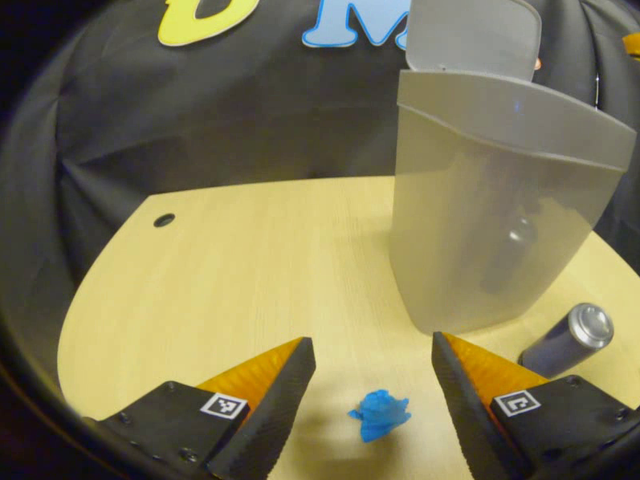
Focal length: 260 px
What's the depth to the table at (242,255)? Reply in plain English.
The distance between the lens and the table at (242,255) is 43.1 cm.

Please determine whether pixel (360,106) is closer to the camera than the bin at (491,231).
no

Which is nearer to the camera, would you say: pixel (237,269) or pixel (423,227)? Reply in plain English.
Of pixel (237,269) and pixel (423,227), nearest the camera position is pixel (423,227).

what depth is pixel (385,289) at
Reply in plain English.
The distance from the camera to pixel (385,289) comes out to 34.8 cm.

For pixel (252,150) and pixel (246,266), which is farther from the camera? Reply in plain English.
Of pixel (252,150) and pixel (246,266), the one farther from the camera is pixel (252,150).

Determine whether pixel (218,58) is positioned at a distance of less than 21 cm from the camera.
no

